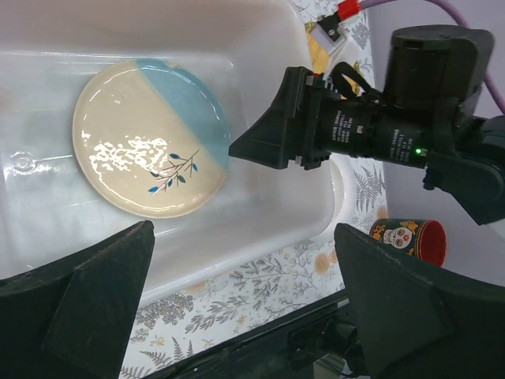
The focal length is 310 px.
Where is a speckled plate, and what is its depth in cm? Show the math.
Location: (151, 130)
Opposite edges: (143, 215), (157, 60)
Apparent size = √((157 − 143)² + (215 − 60)²) = 156 px
Physical size ≈ 20.4 cm
Depth = focal length × physical size ÷ apparent size = 310 × 20.4 ÷ 156 = 40.5 cm
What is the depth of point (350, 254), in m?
0.126
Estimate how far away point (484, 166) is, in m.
0.222
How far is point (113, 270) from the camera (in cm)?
10.6
